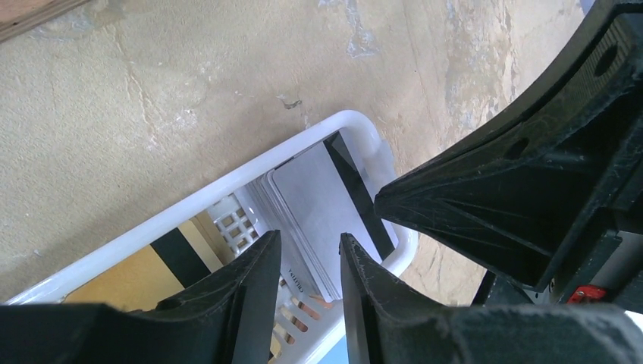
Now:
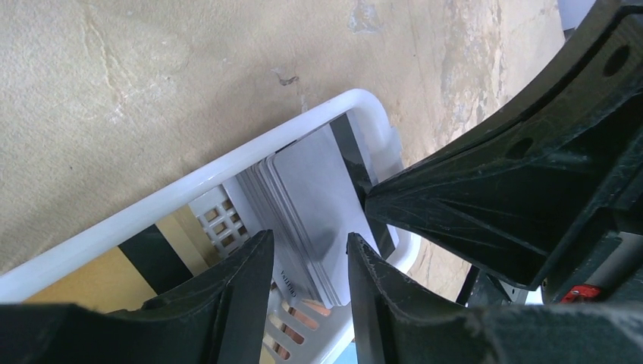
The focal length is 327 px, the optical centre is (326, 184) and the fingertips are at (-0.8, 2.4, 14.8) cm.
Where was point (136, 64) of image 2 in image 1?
[165, 103]
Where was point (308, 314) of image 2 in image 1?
[313, 307]
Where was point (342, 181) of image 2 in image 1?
[337, 190]
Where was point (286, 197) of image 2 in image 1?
[286, 206]
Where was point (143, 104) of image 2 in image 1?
[171, 133]
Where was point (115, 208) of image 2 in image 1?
[150, 216]
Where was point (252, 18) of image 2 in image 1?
[259, 55]
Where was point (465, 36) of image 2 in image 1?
[471, 47]
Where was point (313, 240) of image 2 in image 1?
[312, 242]
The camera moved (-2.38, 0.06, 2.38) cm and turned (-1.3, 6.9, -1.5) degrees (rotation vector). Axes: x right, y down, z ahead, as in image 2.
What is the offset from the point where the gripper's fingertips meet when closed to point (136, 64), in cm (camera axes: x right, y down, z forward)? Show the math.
Same point in image 1: (165, 103)
Lens distortion: small
Without the rotation = (165, 103) rotated by (1.3, -6.9, 1.5) degrees = (114, 84)
Parallax in x = 114 - 136 = -22 px
Pixels from centre = 114 - 326 = -212 px
Depth = (focal length · move right - pixels from centre · move ahead) / parallax = (327 · (-2.38) - (-212) · 2.38) / (-22) = (-778.26 - (-504.56)) / (-22) = -273.7 / (-22) = 12.4 cm
Right of the camera = (x - centre x) · depth / focal length = (136 - 326) · 12.4 / 327 = -7.2 cm
Down from the camera = (y - centre y) · depth / focal length = (64 - 184) · 12.4 / 327 = -4.6 cm
From the fingertips = (right, down, depth) - fingertips = (-7.2, -4.6, 12.4) - (-0.8, 2.4, 14.8) = (-6.4, -7.0, -2.4) cm
Between the fingers? no
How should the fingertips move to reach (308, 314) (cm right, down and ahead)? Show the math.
Same point in image 1: (313, 307)
Lens distortion: small
Without the rotation = (313, 307) rotated by (1.3, -6.9, 1.5) degrees = (270, 299)
Parallax in x = 270 - 308 = -38 px
Pixels from centre = 270 - 326 = -56 px
Depth = (focal length · move right - pixels from centre · move ahead) / parallax = (327 · (-2.38) - (-56) · 2.38) / (-38) = (-778.26 - (-133.28)) / (-38) = -644.98 / (-38) = 17.0 cm
Right of the camera = (x - centre x) · depth / focal length = (308 - 326) · 17.0 / 327 = -0.9 cm
Down from the camera = (y - centre y) · depth / focal length = (314 - 184) · 17.0 / 327 = 6.8 cm
From the fingertips = (right, down, depth) - fingertips = (-0.9, 6.8, 17.0) - (-0.8, 2.4, 14.8) = (-0.1, 4.4, 2.2) cm
Between the fingers? no
